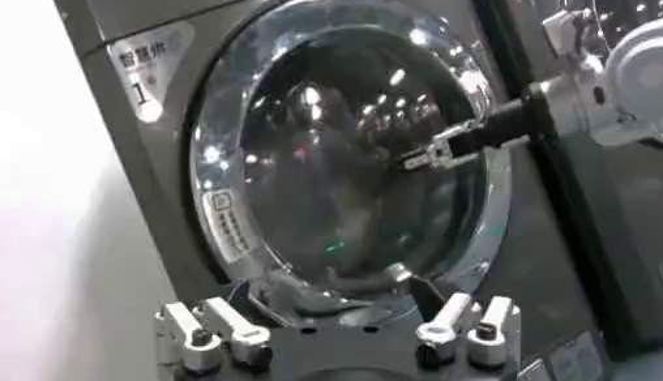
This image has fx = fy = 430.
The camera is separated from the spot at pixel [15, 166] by 127.3 centimetres.
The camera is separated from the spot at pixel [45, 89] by 132.0 centimetres.
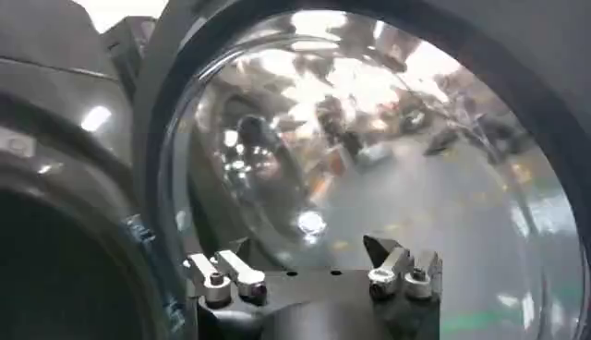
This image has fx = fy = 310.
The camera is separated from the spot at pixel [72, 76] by 44.8 centimetres.
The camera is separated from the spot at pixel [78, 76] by 45.5 centimetres.
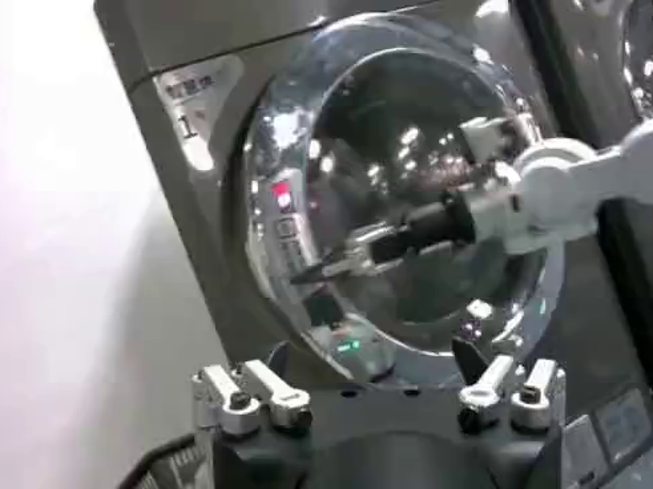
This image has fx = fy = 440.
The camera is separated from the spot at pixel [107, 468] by 134.3 centimetres.
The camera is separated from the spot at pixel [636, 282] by 81.4 centimetres.
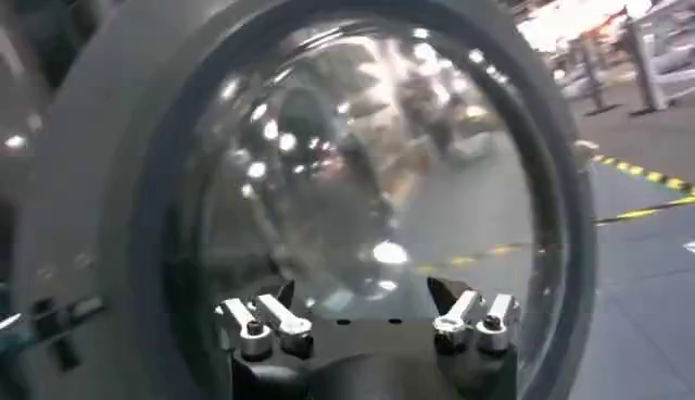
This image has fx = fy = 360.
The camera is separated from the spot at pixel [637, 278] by 103.9 centimetres.
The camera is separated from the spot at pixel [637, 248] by 119.6 centimetres.
